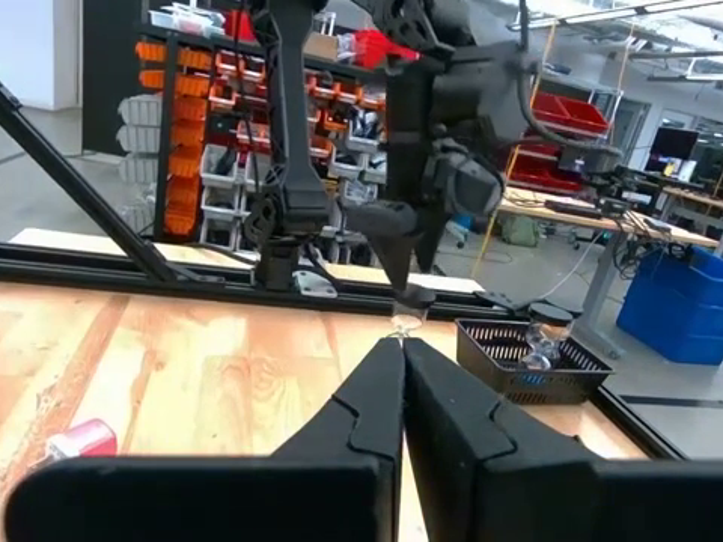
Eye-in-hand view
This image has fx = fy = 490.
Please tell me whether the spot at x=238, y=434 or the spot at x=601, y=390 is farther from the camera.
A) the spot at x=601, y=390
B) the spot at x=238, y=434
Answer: A)
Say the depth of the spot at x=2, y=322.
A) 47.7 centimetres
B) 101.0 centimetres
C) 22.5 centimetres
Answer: A)
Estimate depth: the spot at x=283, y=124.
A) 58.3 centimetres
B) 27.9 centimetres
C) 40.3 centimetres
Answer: A)
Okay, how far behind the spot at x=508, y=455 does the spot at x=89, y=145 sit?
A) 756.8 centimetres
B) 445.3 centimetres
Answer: B)
